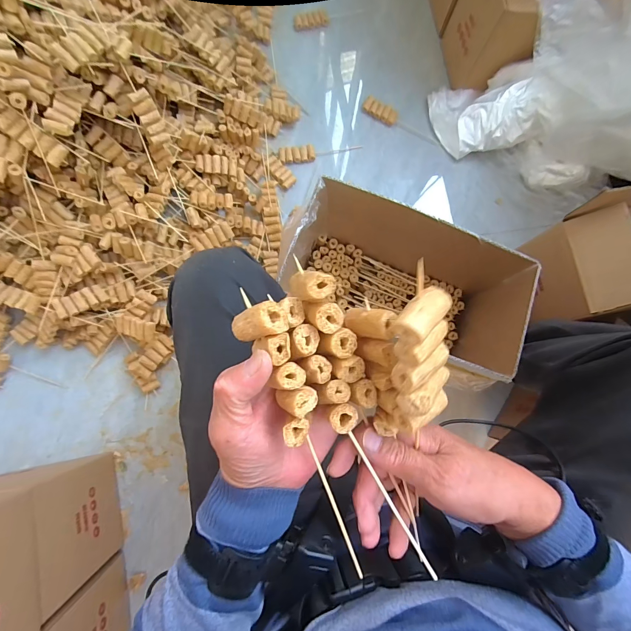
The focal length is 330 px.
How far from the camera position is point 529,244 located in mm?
715

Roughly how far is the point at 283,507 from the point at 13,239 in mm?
762

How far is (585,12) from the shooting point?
0.69 meters

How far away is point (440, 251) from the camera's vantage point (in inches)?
24.04

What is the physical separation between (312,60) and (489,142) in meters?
0.52

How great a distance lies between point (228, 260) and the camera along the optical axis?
0.37 m

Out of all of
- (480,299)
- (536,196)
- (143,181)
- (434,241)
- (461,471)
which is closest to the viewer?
(461,471)

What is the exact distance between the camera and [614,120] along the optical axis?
702 millimetres

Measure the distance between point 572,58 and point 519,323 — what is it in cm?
66.6

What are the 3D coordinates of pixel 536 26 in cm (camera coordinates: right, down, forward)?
(47.8, -62.1, 71.8)

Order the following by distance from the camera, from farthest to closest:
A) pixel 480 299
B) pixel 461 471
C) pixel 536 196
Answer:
1. pixel 536 196
2. pixel 480 299
3. pixel 461 471

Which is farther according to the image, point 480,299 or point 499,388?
point 499,388

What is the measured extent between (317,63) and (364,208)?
0.63m

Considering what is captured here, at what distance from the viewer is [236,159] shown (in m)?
0.81

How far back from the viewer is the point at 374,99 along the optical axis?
2.947 feet

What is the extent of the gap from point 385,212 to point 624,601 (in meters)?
0.51

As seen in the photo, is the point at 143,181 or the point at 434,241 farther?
the point at 143,181

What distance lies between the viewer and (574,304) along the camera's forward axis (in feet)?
2.06

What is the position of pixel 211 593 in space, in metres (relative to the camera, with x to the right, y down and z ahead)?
(-0.073, 0.199, 0.236)

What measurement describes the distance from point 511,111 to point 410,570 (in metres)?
0.97

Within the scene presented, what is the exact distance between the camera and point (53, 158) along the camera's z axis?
61.9cm

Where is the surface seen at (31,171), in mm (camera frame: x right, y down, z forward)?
(-518, -263, 662)
